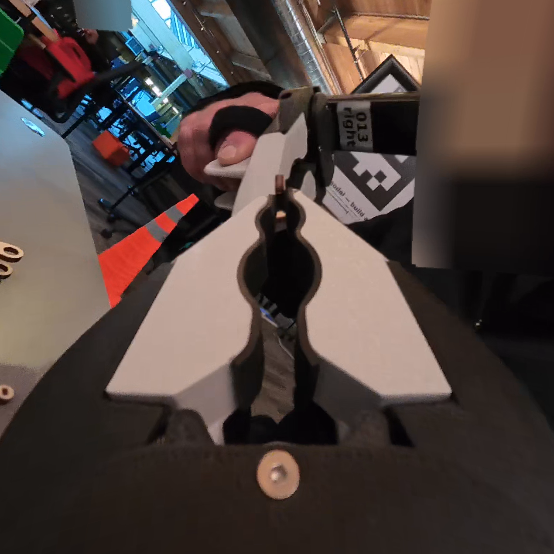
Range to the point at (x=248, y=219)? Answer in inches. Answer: 4.3 in
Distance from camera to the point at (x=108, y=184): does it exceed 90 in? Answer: Yes
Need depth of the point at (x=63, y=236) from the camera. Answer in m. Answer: 0.330 m
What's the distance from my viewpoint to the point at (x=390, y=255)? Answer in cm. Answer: 38.7 cm
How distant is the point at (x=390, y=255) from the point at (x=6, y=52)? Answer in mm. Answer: 490 mm
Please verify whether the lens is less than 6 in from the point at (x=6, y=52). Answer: No
